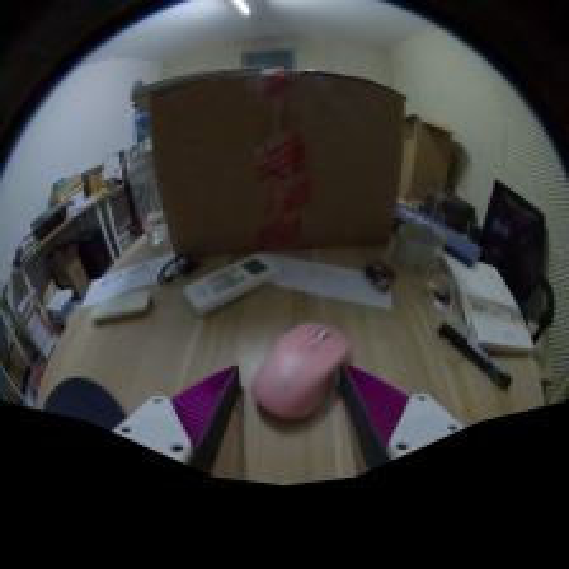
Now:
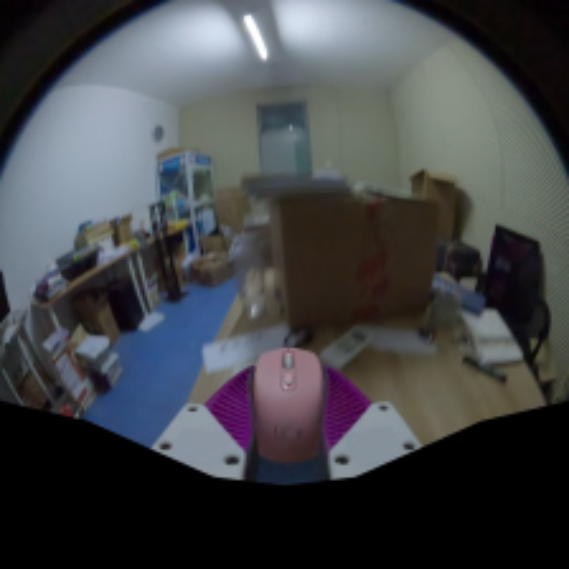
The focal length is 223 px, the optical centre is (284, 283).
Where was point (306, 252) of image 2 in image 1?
[178, 148]
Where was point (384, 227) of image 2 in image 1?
[299, 106]
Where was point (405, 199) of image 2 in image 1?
[335, 74]
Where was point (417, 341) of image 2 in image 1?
[361, 287]
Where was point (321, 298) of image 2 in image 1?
[206, 211]
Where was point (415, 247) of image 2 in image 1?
[360, 141]
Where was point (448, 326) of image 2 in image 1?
[419, 270]
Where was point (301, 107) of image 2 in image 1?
[289, 54]
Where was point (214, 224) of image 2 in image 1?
hidden
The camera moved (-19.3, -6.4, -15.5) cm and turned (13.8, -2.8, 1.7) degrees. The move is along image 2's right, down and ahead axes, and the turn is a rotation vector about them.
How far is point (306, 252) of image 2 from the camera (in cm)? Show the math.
In image 1: (178, 148)
Lens distortion: too large to triangulate
Depth: about 45.7 cm
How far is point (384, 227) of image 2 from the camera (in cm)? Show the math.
In image 1: (299, 106)
Lens distortion: too large to triangulate
Depth: about 44.6 cm
